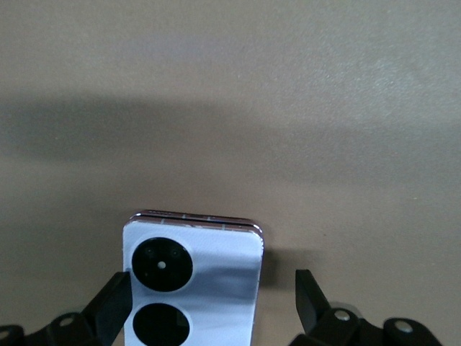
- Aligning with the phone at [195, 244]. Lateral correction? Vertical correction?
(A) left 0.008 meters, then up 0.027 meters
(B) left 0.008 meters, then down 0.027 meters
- (A) left 0.008 meters, then up 0.027 meters
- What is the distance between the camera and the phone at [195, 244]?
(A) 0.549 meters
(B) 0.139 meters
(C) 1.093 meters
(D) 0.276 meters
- (B) 0.139 meters
